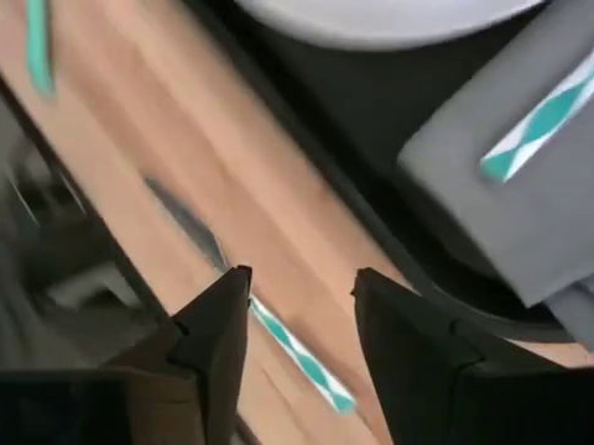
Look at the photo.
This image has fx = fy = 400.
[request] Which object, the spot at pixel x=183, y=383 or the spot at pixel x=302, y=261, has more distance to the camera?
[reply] The spot at pixel x=302, y=261.
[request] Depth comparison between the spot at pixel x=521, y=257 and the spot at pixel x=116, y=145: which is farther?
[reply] The spot at pixel x=116, y=145.
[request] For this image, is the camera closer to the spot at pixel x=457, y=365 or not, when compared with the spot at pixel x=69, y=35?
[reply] Yes.
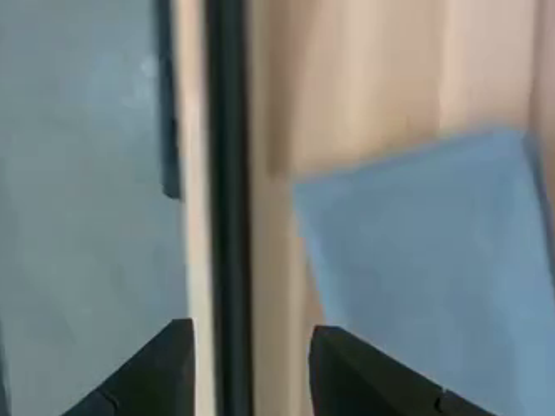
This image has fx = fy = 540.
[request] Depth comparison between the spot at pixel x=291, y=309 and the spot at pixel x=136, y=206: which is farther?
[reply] The spot at pixel x=136, y=206.
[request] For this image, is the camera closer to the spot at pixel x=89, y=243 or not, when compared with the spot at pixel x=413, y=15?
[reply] No.
